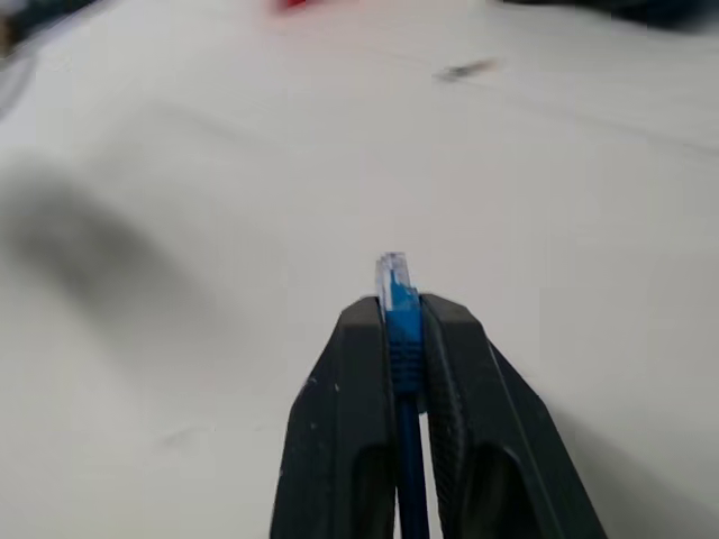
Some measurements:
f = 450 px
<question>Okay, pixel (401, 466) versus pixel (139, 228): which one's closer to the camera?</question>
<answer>pixel (401, 466)</answer>
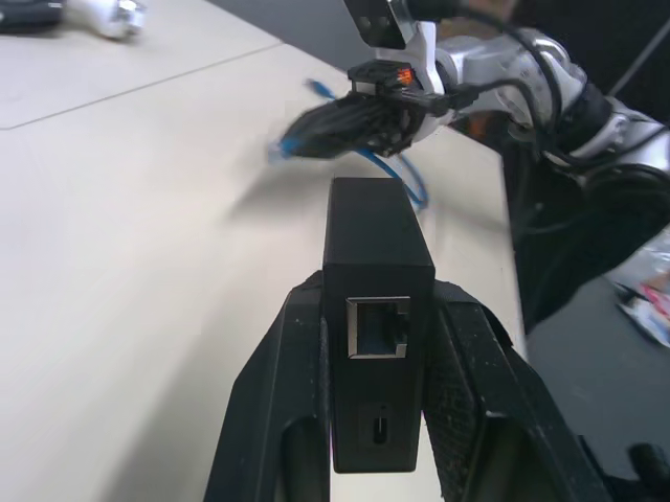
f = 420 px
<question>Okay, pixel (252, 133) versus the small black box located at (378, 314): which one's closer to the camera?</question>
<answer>the small black box located at (378, 314)</answer>
